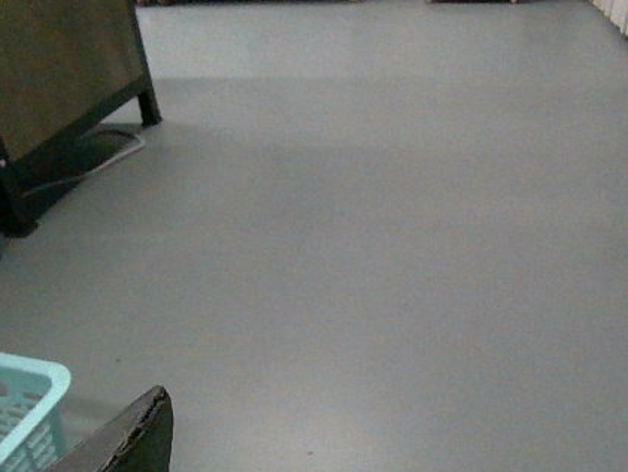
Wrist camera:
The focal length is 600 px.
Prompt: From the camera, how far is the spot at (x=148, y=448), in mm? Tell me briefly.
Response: Maybe 88 millimeters.

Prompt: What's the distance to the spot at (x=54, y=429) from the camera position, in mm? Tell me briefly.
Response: 589 millimeters or so.

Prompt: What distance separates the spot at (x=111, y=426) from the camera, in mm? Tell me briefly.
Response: Depth: 87 millimeters.

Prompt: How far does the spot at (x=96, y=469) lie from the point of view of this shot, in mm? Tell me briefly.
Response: Roughly 77 millimeters from the viewpoint.

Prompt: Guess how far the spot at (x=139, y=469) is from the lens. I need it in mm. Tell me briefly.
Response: Approximately 85 millimeters.

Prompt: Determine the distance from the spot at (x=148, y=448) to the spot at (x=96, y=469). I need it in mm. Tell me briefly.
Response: 12 millimeters or so.

